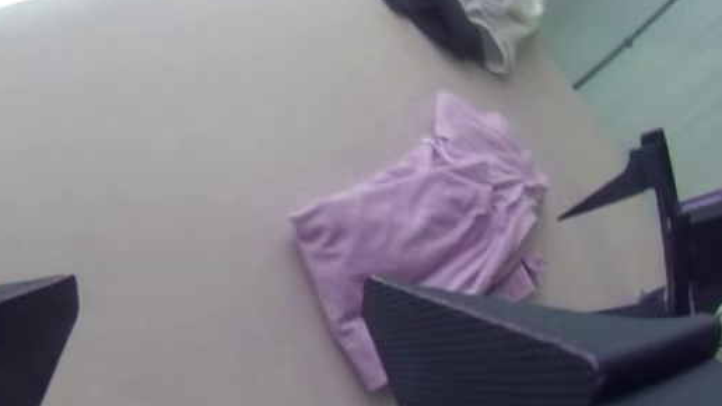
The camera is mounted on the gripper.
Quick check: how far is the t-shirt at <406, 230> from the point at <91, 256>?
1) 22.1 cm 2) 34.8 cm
1) 22.1 cm

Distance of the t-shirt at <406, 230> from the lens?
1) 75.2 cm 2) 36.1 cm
2) 36.1 cm

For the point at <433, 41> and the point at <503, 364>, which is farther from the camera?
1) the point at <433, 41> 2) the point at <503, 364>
1) the point at <433, 41>

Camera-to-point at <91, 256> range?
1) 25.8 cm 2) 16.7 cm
1) 25.8 cm

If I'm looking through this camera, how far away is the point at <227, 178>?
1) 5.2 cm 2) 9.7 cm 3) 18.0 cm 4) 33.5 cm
4) 33.5 cm

